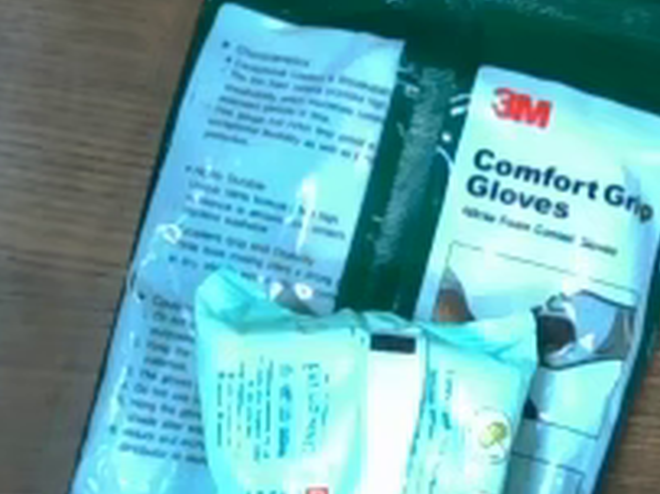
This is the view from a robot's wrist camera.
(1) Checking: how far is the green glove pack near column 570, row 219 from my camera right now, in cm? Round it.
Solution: ~26 cm
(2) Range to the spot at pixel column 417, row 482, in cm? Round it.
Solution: ~24 cm
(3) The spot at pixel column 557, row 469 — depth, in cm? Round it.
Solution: ~26 cm
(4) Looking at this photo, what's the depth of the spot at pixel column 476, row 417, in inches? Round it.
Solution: ~10 in
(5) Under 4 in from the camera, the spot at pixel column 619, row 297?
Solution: No
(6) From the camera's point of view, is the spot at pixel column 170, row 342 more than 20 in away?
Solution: No
